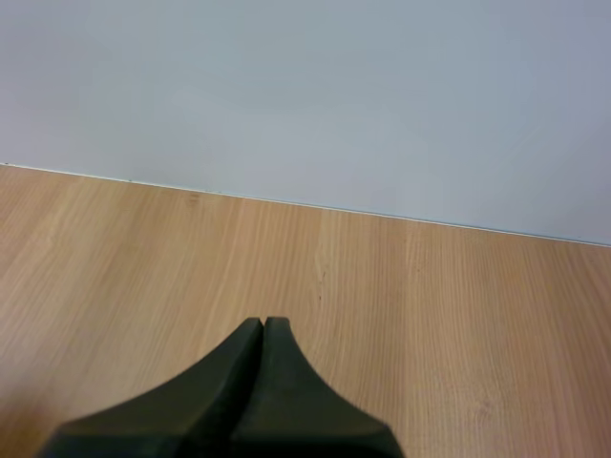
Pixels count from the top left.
1. distance from camera to the point at (94, 310)?
(A) 0.31 m
(B) 0.52 m
(C) 0.88 m
A
2. distance from camera to the wooden counter @ (458, 316)?
(A) 0.31 m
(B) 0.47 m
(C) 0.14 m
(D) 0.21 m
A
3. distance from camera to the point at (129, 303)?
(A) 0.31 m
(B) 0.17 m
(C) 0.56 m
(D) 0.09 m
A
4. distance from camera to the point at (104, 247)?
(A) 0.24 m
(B) 0.34 m
B
5. distance from camera to the point at (527, 208)?
(A) 0.61 m
(B) 0.33 m
(C) 0.09 m
(D) 0.18 m
B
